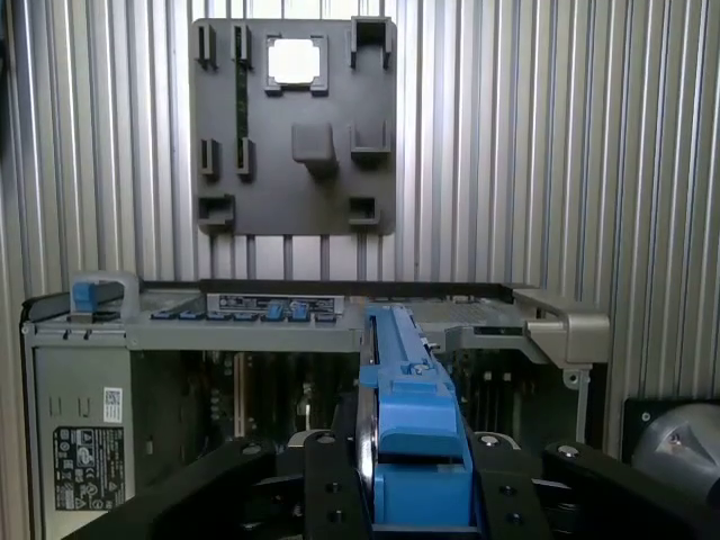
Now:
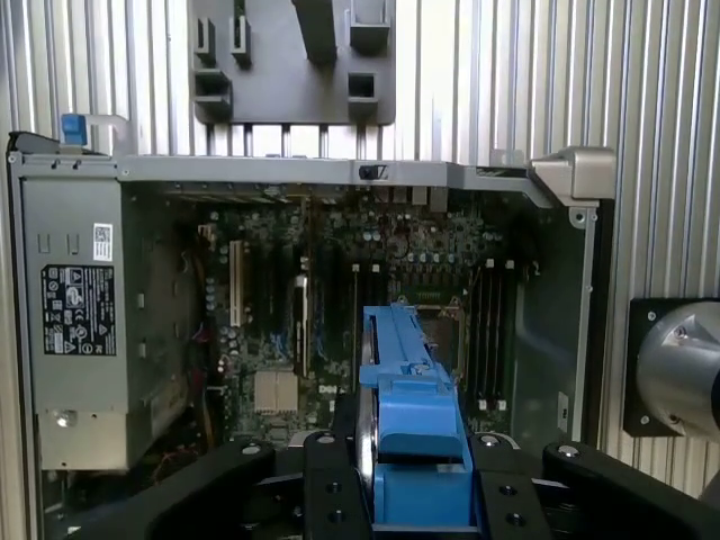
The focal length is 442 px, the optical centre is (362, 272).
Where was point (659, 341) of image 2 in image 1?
[654, 445]
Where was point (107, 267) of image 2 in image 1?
[117, 428]
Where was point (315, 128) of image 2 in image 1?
[316, 237]
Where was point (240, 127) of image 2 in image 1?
[243, 237]
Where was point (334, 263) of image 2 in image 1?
[335, 373]
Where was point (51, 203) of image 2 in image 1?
[62, 369]
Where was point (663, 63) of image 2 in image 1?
[657, 174]
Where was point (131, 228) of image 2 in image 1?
[139, 386]
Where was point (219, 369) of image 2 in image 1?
hidden
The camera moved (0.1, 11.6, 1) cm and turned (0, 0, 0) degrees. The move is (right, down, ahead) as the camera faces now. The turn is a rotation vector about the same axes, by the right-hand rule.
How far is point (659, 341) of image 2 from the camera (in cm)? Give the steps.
Same point in image 1: (654, 445)
Lens distortion: small
Without the rotation = (654, 445) rotated by (0, 0, 0) degrees = (654, 445)
Parallax in y = 445 - 341 = 104 px
Pixels from centre = 445 - 272 = 173 px
Depth = (focal length * move down - pixels from centre * move ahead) / parallax = (442 * 11.6 - 173 * 1) / 104 = (5127.2 - 173) / 104 = 4954.2 / 104 = 47.6 cm
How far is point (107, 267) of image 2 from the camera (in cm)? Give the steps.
Same point in image 1: (117, 428)
Lens distortion: small
Without the rotation = (117, 428) rotated by (0, 0, 0) degrees = (117, 428)
Parallax in y = 428 - 267 = 161 px
Pixels from centre = 428 - 272 = 156 px
Depth = (focal length * move down - pixels from centre * move ahead) / parallax = (442 * 11.6 - 156 * 1) / 161 = (5127.2 - 156) / 161 = 4971.2 / 161 = 30.9 cm
